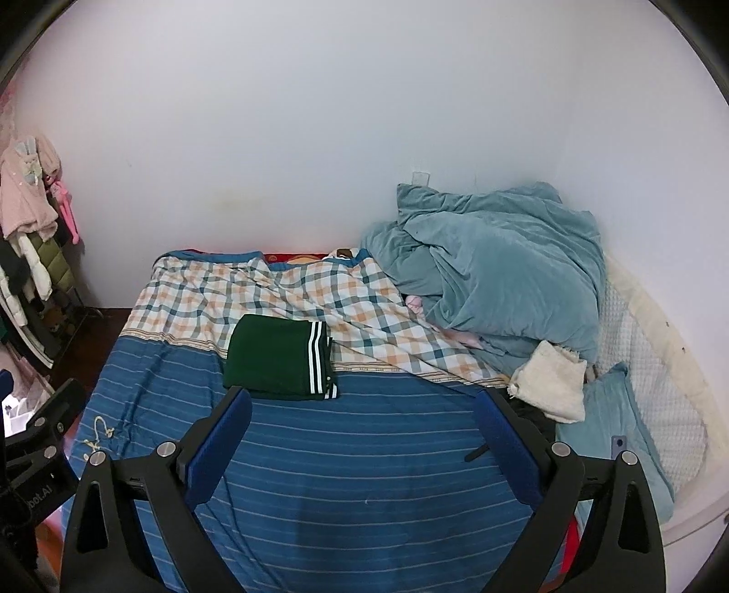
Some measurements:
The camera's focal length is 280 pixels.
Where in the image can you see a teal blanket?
<500, 264>
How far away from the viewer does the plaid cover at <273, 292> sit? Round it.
0.87 meters
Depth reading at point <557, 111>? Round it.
0.66 meters
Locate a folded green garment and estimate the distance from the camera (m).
<278, 361>, 0.63 meters
